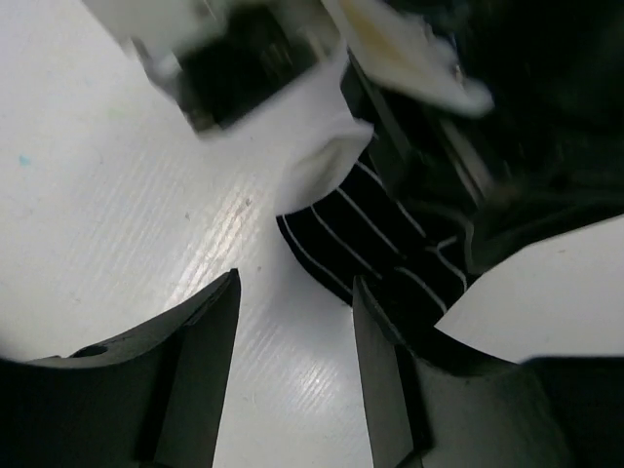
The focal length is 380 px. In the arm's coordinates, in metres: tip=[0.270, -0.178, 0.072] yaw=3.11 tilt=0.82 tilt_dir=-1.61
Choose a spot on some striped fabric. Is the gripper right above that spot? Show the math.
Striped fabric: at (354, 233)
Where the gripper would land: (300, 261)
Offset right in the image ≈ 0.030 m
Offset up in the image ≈ 0.016 m
Image right, in the arm's axes = (cos(yaw), sin(yaw)) = (cos(3.11), sin(3.11)) = (-1.000, 0.032)
Image up, in the arm's axes = (-sin(yaw), cos(yaw)) = (-0.032, -1.000)
Move = offset right × image right + offset up × image up = 0.030 × (-1.000, 0.032) + 0.016 × (-0.032, -1.000) = (-0.031, -0.015) m
New position = tip + move = (0.270, -0.178) + (-0.031, -0.015) = (0.239, -0.193) m
Distance to move = √((-0.031)² + (-0.015)²) = 0.034 m
Lined up (within 0.02 m)? 0.034 ≥ 0.02, so no
